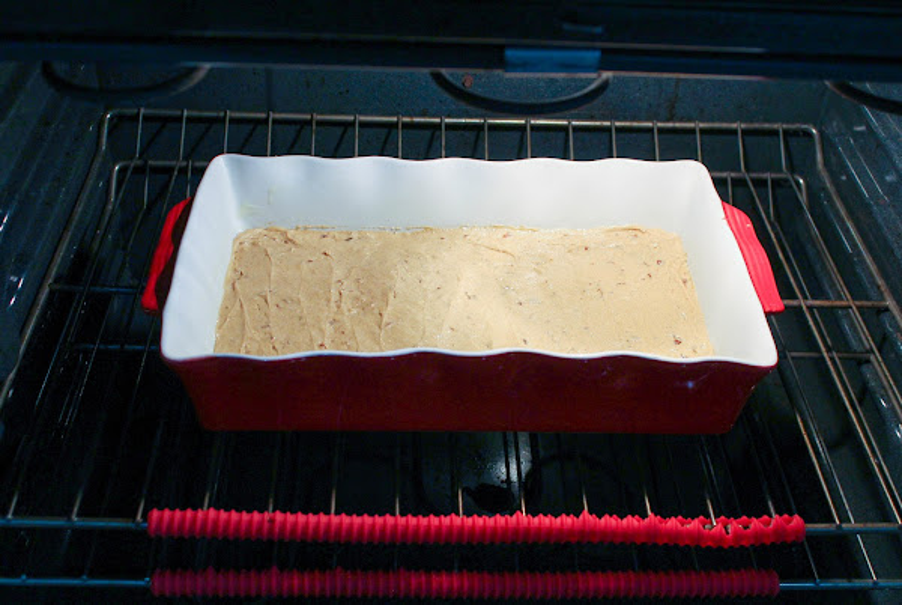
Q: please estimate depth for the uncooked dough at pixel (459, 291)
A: Roughly 75.5 centimetres.
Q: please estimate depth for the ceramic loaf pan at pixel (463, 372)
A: Roughly 66.7 centimetres.
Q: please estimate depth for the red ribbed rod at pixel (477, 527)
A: Roughly 64.3 centimetres.
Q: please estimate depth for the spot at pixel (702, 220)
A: Roughly 77.0 centimetres.
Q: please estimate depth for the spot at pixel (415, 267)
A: Roughly 77.1 centimetres.
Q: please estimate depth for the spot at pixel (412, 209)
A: Roughly 80.4 centimetres.
